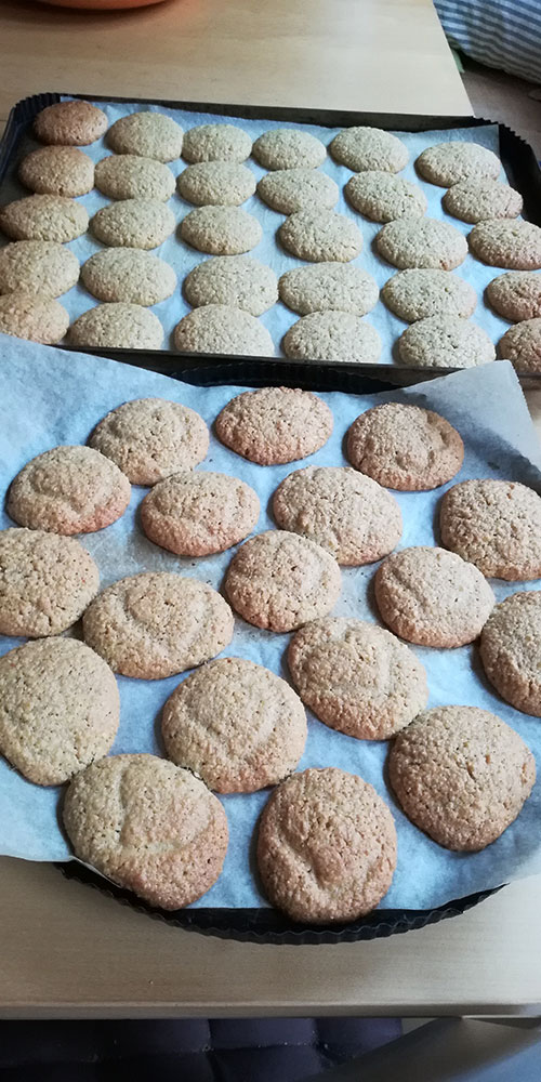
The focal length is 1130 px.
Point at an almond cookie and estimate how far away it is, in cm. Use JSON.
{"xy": [147, 827], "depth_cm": 43.7}
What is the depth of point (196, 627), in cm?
50.5
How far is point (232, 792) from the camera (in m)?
0.462
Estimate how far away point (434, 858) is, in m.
0.449
